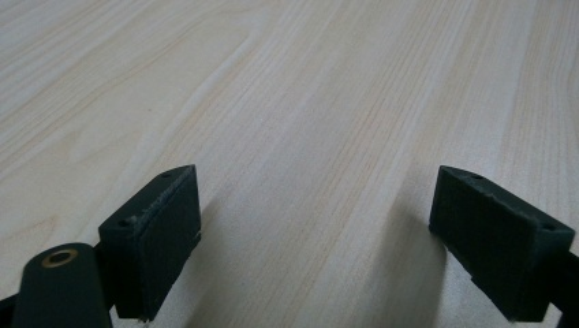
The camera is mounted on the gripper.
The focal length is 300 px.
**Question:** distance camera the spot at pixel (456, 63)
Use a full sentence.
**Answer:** Seen from the camera, the spot at pixel (456, 63) lies at a depth of 14.0 cm.

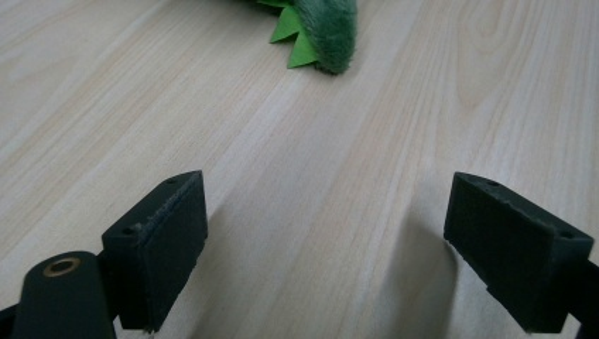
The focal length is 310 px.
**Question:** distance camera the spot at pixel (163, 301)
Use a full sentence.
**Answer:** Seen from the camera, the spot at pixel (163, 301) lies at a depth of 6.5 cm.

